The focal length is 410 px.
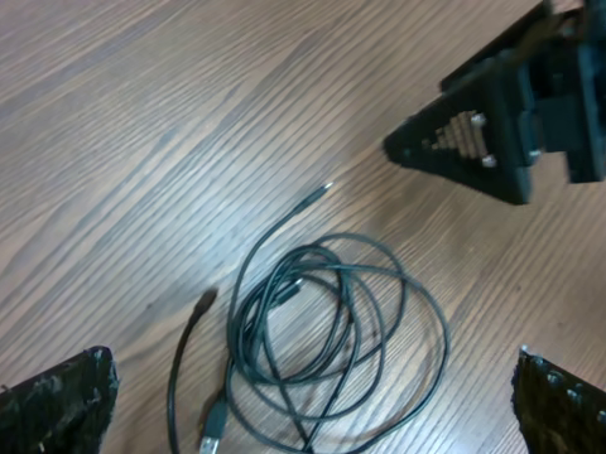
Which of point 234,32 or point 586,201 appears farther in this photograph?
point 586,201

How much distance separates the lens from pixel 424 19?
0.429m

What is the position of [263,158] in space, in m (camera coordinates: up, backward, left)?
(0.061, -0.369, 0.035)

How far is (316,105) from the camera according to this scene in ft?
1.272

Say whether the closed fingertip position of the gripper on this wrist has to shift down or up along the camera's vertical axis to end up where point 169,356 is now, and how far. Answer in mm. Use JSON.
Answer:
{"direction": "down", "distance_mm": 68}

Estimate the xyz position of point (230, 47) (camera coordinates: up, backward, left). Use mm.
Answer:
(166, -380, 67)

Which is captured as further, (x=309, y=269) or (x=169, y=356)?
(x=309, y=269)

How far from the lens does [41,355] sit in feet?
1.018

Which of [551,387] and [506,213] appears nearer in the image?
[551,387]

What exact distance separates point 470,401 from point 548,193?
23.1 cm

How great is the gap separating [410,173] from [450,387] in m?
0.203

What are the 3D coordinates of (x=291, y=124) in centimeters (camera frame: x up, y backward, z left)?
(9.5, -37.9, 1.1)

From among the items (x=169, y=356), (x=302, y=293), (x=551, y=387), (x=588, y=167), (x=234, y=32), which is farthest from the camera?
(x=234, y=32)

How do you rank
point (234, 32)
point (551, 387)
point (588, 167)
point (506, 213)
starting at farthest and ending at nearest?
point (506, 213) > point (234, 32) > point (588, 167) > point (551, 387)

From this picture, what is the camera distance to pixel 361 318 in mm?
362

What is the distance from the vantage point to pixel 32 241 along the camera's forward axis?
32.2 centimetres

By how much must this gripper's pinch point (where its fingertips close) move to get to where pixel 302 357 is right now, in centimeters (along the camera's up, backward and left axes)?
(-7.6, -25.1, 0.4)

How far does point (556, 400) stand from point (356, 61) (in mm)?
382

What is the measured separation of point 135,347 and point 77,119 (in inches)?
7.53

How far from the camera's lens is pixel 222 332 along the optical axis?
338 millimetres

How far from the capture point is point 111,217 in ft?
1.101

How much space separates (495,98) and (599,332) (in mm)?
367

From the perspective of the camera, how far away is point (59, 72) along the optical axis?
0.347 metres

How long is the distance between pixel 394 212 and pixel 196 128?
0.195 m

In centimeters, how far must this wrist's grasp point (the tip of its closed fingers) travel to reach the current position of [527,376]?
4.7

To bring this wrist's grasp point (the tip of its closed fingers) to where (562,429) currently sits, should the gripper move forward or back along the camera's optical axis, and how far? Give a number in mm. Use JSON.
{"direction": "back", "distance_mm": 18}

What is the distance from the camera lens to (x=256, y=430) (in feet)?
1.082
